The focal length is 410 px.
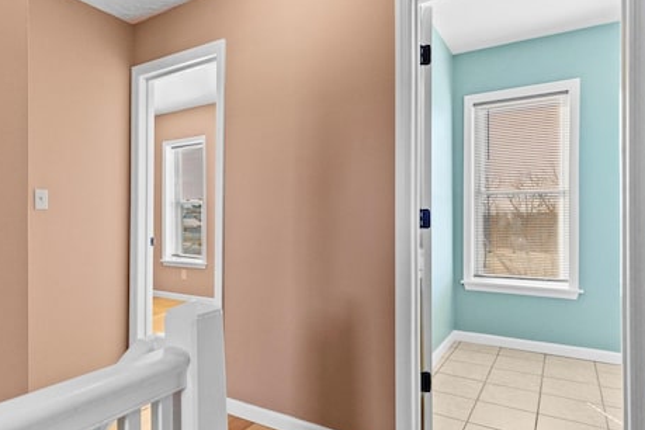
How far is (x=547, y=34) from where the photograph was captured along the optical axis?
11.7ft

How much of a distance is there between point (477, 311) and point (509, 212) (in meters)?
0.92

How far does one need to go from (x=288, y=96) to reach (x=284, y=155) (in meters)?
0.31

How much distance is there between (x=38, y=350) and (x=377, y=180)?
2145mm

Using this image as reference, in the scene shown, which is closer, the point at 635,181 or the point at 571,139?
the point at 635,181

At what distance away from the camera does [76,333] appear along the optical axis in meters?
2.47

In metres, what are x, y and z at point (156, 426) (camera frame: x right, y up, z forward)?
(-0.26, -0.33, 0.61)

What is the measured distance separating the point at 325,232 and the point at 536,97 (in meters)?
2.57

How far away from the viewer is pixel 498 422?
92.4 inches

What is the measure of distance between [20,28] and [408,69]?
1505 mm

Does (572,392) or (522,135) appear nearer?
(572,392)

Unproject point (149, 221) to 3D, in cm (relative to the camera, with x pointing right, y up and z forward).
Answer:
(-125, -5, 288)

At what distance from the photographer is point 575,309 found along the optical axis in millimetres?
3501

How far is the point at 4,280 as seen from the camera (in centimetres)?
126

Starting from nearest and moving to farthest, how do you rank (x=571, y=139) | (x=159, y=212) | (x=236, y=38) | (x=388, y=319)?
(x=388, y=319) < (x=236, y=38) < (x=571, y=139) < (x=159, y=212)

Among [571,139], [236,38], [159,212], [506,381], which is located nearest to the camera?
[236,38]

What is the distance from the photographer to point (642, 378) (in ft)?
4.87

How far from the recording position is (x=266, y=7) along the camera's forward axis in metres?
2.30

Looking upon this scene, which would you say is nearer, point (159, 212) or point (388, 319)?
point (388, 319)

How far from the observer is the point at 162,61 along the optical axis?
269 centimetres

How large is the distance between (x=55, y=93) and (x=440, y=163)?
110 inches

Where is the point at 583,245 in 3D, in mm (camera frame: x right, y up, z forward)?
(2064, -247, 3515)

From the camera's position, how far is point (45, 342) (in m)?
2.29
